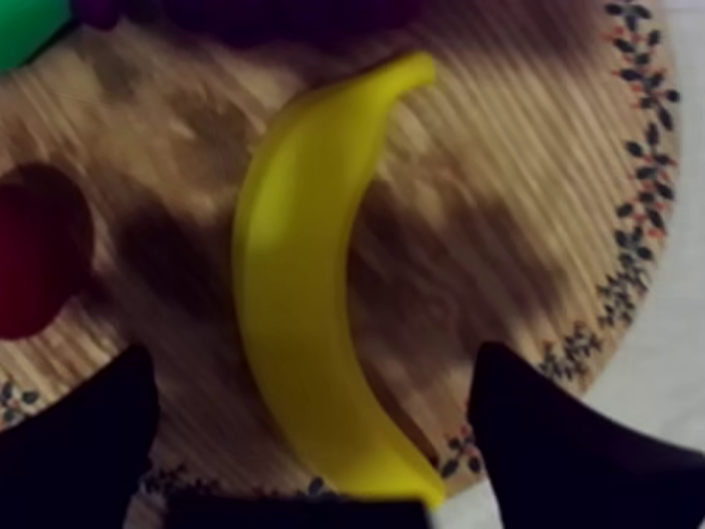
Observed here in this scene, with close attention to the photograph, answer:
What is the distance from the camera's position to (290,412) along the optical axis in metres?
0.147

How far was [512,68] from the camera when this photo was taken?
16.7cm

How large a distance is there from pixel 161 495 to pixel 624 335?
182 mm

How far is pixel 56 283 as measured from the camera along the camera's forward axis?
13.9 cm

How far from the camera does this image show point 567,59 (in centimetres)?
16.6

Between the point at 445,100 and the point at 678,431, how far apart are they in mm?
190

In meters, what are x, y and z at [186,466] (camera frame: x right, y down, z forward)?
(-0.059, 0.072, 0.180)

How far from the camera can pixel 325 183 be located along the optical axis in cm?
14.2

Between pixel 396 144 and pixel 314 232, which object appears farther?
pixel 396 144

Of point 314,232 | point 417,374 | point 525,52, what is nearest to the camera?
point 314,232

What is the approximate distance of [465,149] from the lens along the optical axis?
17.2 centimetres

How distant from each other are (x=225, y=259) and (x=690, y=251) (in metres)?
0.182

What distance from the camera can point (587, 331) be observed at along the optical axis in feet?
0.609

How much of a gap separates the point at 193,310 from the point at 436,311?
8.1cm

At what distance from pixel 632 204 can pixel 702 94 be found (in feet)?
0.204

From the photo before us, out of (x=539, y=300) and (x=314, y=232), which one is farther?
(x=539, y=300)

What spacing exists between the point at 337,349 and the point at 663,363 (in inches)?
6.00

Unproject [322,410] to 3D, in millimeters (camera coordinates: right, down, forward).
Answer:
(-8, 40, 148)

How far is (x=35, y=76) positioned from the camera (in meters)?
0.150

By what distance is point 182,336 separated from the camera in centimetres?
17.6

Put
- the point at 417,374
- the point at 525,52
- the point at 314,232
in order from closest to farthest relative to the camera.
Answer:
the point at 314,232
the point at 525,52
the point at 417,374

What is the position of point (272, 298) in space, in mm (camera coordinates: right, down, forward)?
(-21, 9, 142)

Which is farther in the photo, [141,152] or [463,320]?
[463,320]
